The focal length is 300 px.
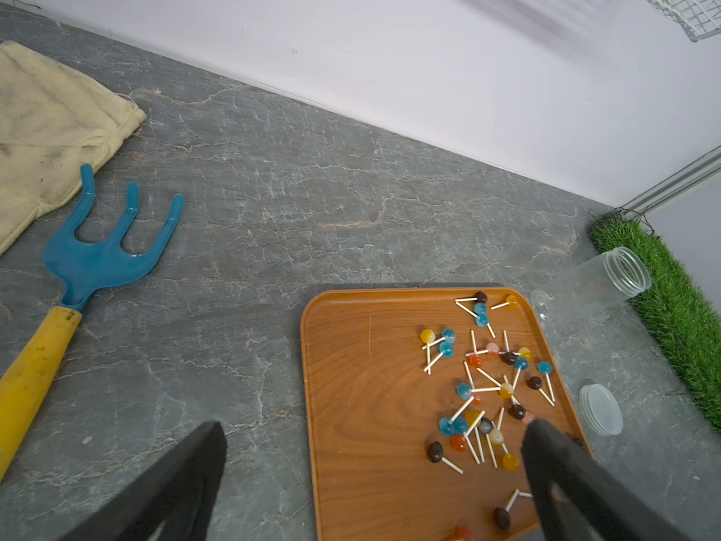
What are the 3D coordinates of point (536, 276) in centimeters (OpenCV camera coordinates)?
(26.6, 0.8, 45.4)

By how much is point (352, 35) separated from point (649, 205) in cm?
73.6

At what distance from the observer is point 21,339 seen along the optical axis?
0.21 meters

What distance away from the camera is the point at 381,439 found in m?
0.26

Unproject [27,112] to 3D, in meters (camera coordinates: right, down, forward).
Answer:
(-0.290, -0.129, 0.269)

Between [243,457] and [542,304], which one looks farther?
[542,304]

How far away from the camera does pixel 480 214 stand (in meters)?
0.47

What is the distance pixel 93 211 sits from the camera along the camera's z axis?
261 mm

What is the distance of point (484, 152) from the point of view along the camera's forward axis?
0.54m

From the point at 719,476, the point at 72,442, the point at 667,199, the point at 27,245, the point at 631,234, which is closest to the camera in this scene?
the point at 72,442

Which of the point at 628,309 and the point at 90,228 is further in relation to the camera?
the point at 628,309

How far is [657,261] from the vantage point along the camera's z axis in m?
0.51

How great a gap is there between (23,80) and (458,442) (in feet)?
1.66

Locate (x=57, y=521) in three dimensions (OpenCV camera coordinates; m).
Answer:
(-0.176, 0.137, 0.182)

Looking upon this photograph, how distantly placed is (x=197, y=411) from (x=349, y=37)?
0.43 metres

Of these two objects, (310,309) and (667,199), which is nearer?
(310,309)

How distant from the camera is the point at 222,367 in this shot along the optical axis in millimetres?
247

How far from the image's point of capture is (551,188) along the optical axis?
59.5 centimetres

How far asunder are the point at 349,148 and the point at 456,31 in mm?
201

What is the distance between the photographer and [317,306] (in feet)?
0.97

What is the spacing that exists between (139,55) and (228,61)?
3.95 inches

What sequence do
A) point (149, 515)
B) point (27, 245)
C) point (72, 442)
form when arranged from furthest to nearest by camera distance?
point (27, 245), point (72, 442), point (149, 515)

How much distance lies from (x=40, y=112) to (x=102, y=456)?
279 millimetres
